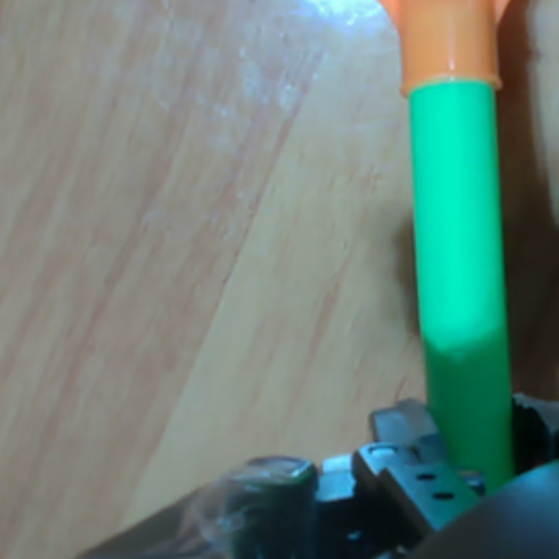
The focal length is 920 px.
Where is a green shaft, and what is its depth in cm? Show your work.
Pixel: (451, 107)
Edge pixels: (417, 286), (503, 282)
Span in pixels = sqrt((503 - 417)^2 + (286 - 282)^2) = 86 px
Real span: about 1.7 cm
Distance from the camera = focal length * real span / span in pixels = 920 * 1.7 / 86 = 18.2 cm
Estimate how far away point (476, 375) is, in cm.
17.9
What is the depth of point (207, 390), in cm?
31.3
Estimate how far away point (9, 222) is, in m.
0.31
